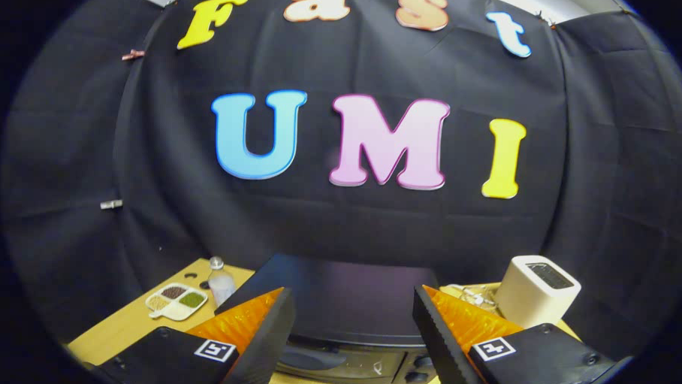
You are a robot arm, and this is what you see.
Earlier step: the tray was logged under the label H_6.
- Judging from the image, how far is the spot at pixel (x=182, y=219) from the toaster oven @ (x=346, y=322) (mm)? Just the number.
= 781
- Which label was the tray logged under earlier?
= H_6
- In this picture, how far from the camera is the small divided dish @ (x=176, y=302) (mm)? Just the number.
= 469
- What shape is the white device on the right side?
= It is a box shape with rounded corners and edges.
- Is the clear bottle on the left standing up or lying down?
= The clear bottle is standing upright.
- What's the depth to the toaster oven @ (x=346, y=322) (mm)? Just the number.
= 282
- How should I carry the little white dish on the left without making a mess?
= Keep it level and move slowly.
- depth from camera for the white rounded box @ (x=536, y=290)
In mm, please. Just the number.
= 354
